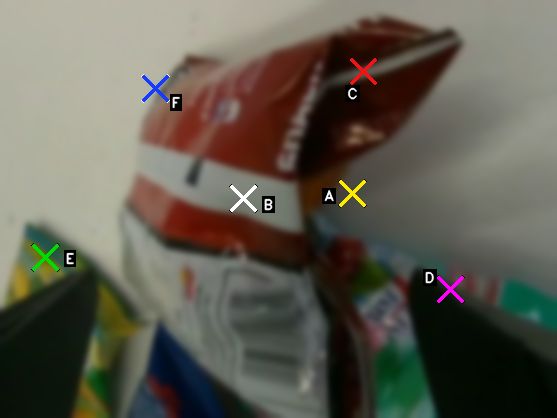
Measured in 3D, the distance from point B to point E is 27.1cm.
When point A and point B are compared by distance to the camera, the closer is point B.
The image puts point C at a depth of 13.8cm.
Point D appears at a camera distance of 12.4cm.
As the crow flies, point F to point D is 27.1cm.
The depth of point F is 34.7cm.
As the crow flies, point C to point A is 16.1cm.
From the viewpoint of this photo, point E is 37.2cm away.
